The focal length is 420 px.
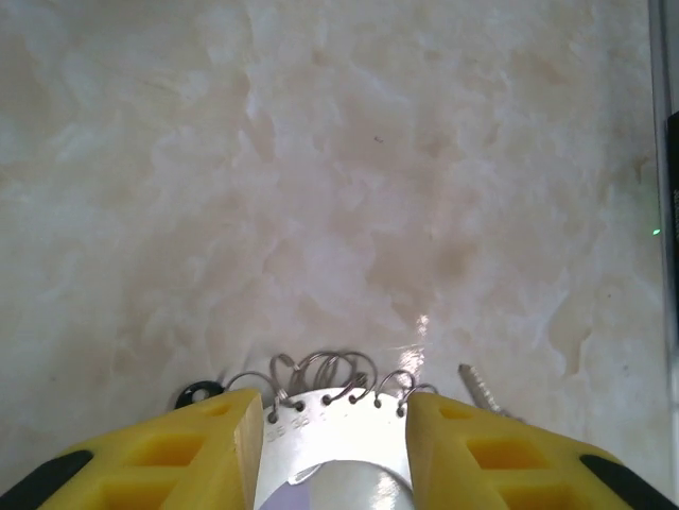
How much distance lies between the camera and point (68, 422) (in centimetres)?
14.8

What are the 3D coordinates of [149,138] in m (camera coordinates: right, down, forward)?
(-0.084, -0.055, 0.190)

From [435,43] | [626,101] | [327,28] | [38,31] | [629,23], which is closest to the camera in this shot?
[38,31]

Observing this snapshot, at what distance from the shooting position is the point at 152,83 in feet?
0.650

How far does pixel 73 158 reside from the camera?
0.176m

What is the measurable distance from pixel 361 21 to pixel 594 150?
181mm

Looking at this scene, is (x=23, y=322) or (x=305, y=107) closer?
(x=23, y=322)

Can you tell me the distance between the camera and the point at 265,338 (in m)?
0.179

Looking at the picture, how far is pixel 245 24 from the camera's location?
0.226 metres

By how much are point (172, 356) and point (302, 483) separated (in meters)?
0.073

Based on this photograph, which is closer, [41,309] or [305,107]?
[41,309]

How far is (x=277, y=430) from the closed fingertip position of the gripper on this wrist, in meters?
0.085

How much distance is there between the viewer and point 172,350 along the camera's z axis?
0.544 feet

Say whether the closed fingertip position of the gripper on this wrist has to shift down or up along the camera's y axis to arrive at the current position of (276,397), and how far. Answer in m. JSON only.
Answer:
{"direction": "down", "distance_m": 0.023}

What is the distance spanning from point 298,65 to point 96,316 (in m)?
0.163

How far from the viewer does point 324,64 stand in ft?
0.771

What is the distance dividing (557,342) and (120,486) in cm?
22.7

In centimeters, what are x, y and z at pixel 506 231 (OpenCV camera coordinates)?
(10.0, -1.6, 23.9)

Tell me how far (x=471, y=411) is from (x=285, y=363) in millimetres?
109

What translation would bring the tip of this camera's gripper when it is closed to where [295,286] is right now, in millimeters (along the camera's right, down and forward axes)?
(-18, -22, 96)

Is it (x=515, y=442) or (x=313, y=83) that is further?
(x=313, y=83)

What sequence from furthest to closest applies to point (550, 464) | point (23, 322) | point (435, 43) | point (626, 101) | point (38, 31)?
point (626, 101)
point (435, 43)
point (38, 31)
point (23, 322)
point (550, 464)

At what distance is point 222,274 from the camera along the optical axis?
0.181 metres

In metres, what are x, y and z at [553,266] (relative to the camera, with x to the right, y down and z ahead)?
(0.129, 0.004, 0.242)

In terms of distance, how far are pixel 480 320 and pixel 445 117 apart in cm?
12.3

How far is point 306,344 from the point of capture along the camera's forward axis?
0.601 feet

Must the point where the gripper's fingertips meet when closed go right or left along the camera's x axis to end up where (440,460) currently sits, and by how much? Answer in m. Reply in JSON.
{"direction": "right", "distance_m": 0.017}
